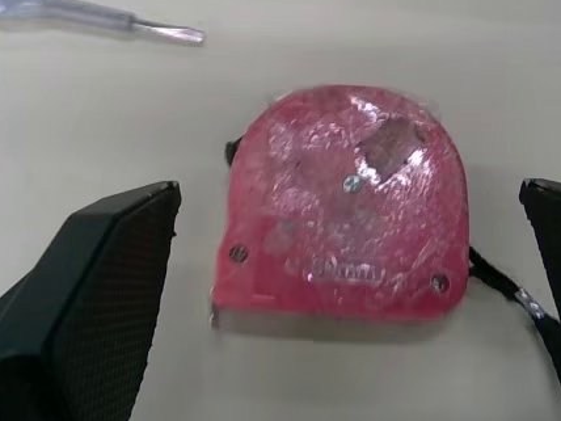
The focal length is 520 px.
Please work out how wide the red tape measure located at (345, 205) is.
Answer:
around 0.058 m
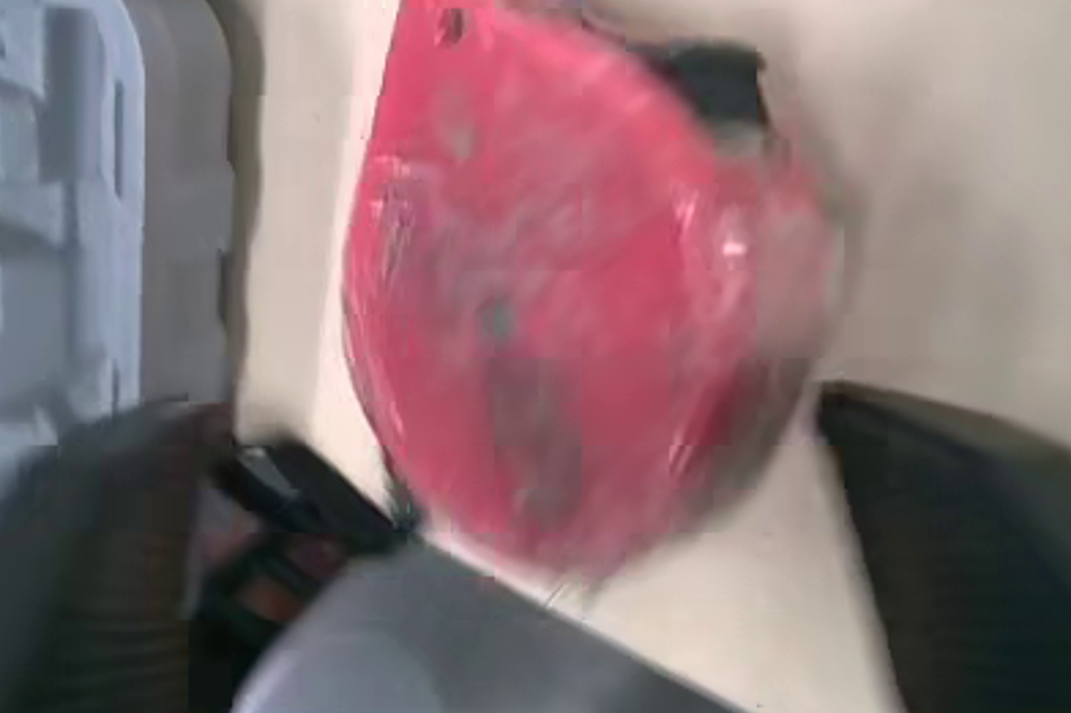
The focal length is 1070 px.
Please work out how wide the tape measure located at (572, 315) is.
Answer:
around 0.055 m
